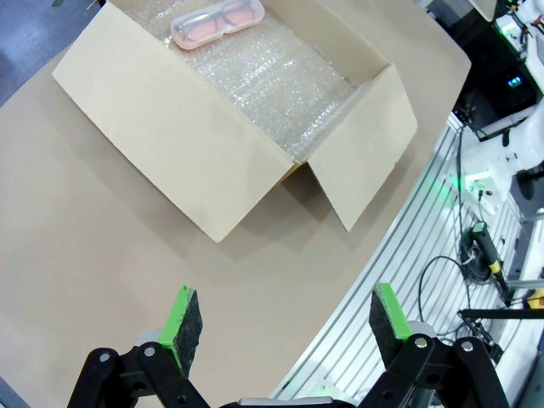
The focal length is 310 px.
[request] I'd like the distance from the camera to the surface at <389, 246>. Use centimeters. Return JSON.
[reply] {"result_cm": 65.0}
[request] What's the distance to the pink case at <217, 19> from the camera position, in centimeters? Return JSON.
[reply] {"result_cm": 42.9}
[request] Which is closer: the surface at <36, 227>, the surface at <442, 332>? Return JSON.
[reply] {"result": "surface at <36, 227>"}
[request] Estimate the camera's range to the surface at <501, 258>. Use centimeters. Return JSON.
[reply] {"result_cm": 72.4}
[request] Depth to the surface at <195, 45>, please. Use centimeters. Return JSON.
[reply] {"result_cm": 42.0}
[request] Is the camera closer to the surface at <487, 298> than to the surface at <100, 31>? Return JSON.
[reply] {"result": false}
